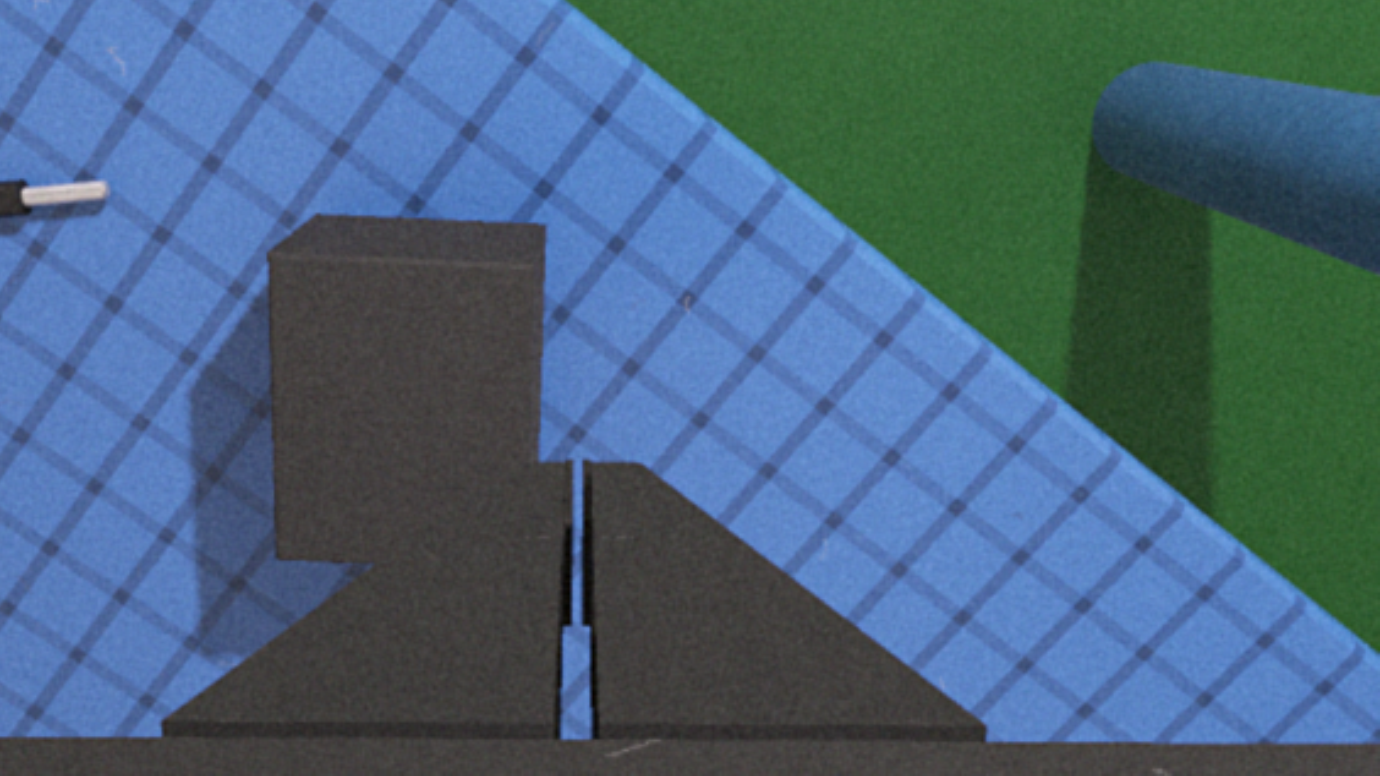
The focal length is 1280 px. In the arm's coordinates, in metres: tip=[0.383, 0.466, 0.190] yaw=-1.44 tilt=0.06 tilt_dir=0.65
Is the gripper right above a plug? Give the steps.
Plug: pixel (3, 199)
Where the gripper would land: (594, 293)
Offset right in the picture ≈ -0.124 m
Offset up in the picture ≈ 0.019 m
Picture right, in the arm's axes = (cos(yaw), sin(yaw)) = (cos(-1.44), sin(-1.44)) = (0.130, -0.991)
Picture up, in the arm's axes = (-sin(yaw), cos(yaw)) = (0.991, 0.130)
Move = offset right × picture right + offset up × picture up = -0.124 × (0.130, -0.991) + 0.019 × (0.991, 0.130) = (0.003, 0.125) m
Goal = tip + move = (0.383, 0.466) + (0.003, 0.125) = (0.386, 0.591) m
Length of the move = √(0.003² + 0.125²) = 0.125 m
Lined up (within 0.02 m)? 0.125 ≥ 0.02, so no
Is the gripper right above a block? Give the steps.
Block: pixel (397, 373)
Where the gripper would land: (594, 293)
Offset right in the picture ≈ -0.036 m
Offset up in the picture ≈ -0.006 m
Picture right, in the arm's axes = (cos(yaw), sin(yaw)) = (cos(-1.44), sin(-1.44)) = (0.130, -0.991)
Picture up, in the arm's axes = (-sin(yaw), cos(yaw)) = (0.991, 0.130)
Move = offset right × picture right + offset up × picture up = -0.036 × (0.130, -0.991) + (-0.006) × (0.991, 0.130) = (-0.011, 0.035) m
Goal = tip + move = (0.383, 0.466) + (-0.011, 0.035) = (0.372, 0.501) m
Length of the move = √((-0.011)² + 0.035²) = 0.037 m
Lined up (within 0.02 m)? 0.037 ≥ 0.02, so no
